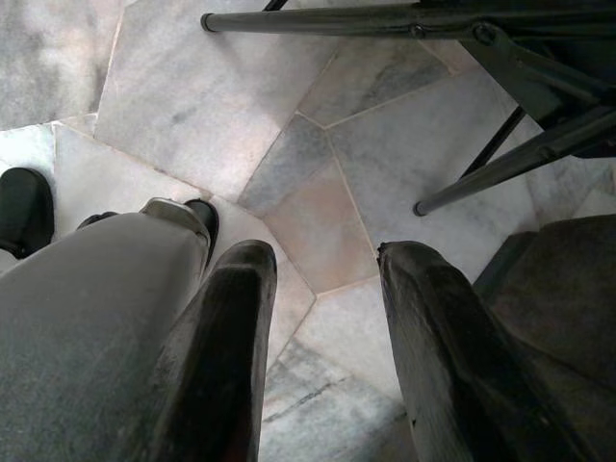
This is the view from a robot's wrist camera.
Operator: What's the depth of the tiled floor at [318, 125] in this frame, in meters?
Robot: 0.630 m.
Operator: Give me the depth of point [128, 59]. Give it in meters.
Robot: 0.585 m.
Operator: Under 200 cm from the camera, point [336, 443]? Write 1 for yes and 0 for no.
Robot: 1
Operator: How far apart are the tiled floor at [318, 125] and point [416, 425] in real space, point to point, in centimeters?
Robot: 59.4 cm.
